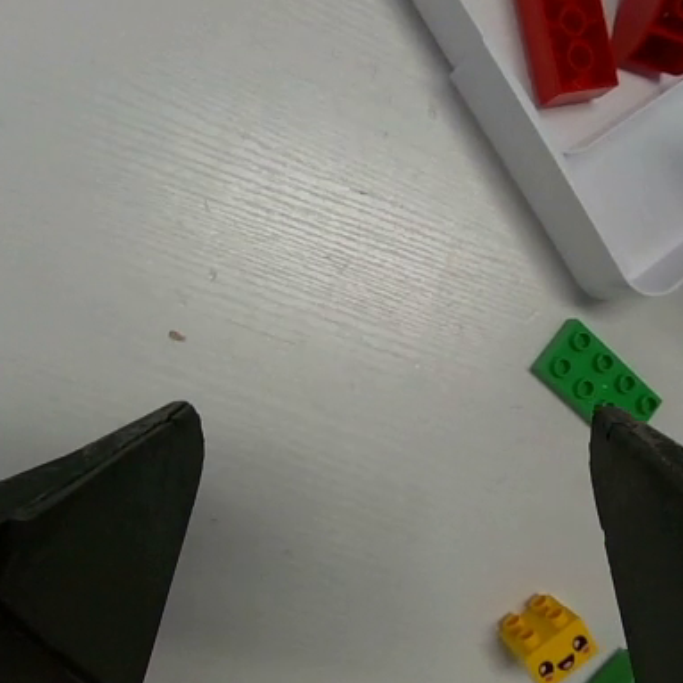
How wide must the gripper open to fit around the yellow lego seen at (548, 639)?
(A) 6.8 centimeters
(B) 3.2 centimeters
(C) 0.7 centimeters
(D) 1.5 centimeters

B

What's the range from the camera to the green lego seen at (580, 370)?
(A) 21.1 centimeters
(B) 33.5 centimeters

B

